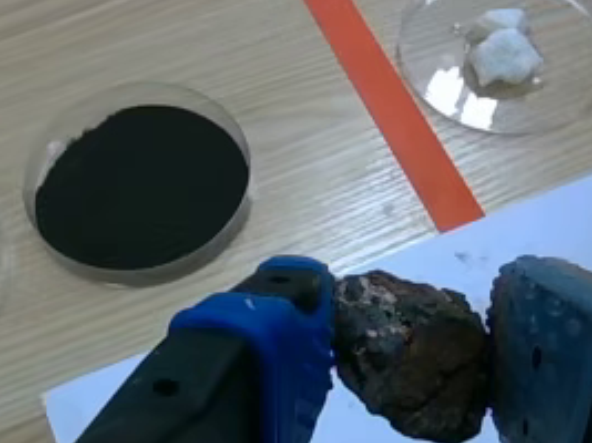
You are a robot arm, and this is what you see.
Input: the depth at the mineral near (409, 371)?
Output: roughly 13.9cm
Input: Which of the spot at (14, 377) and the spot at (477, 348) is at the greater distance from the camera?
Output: the spot at (14, 377)
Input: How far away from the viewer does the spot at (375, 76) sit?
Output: roughly 38.2cm
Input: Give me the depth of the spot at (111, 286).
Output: roughly 33.2cm
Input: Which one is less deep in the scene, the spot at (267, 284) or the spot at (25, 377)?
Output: the spot at (267, 284)
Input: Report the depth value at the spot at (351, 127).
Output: roughly 36.8cm
